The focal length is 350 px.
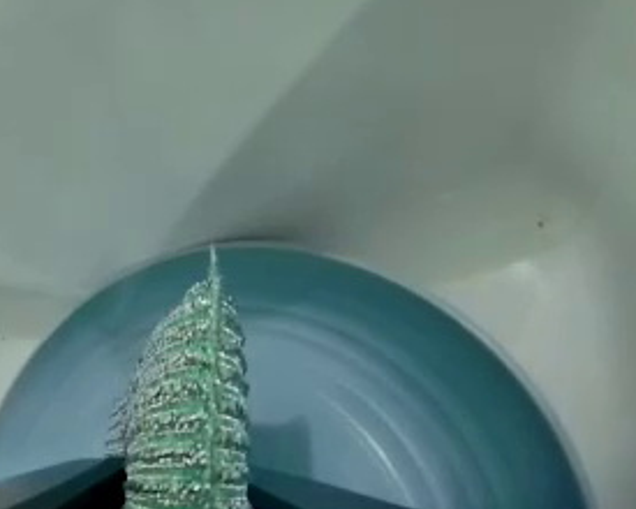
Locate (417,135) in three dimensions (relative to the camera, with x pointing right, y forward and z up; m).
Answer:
(0.028, 0.102, 0.032)

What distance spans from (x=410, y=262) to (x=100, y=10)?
119mm

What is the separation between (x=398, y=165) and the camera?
11.0 cm

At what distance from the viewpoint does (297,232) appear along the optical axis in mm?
130

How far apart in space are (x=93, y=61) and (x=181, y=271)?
0.289 feet

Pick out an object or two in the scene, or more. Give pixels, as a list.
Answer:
- scrubber [181, 473]

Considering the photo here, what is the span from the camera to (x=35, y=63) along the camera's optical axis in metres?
0.06

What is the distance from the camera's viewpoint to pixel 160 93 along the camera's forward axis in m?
0.08

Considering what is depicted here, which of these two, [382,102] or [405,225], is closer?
[382,102]

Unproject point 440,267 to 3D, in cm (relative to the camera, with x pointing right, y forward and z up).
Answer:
(4.2, 12.7, -0.4)

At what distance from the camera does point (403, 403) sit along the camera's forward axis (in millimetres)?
113

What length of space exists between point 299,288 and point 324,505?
72 millimetres

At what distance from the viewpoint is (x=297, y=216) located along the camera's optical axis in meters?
0.12

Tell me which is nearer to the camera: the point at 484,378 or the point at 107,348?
the point at 484,378

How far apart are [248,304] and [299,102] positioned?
80 mm

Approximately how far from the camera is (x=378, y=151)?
0.346ft

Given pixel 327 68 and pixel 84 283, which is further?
pixel 84 283

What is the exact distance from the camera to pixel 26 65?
0.209 ft
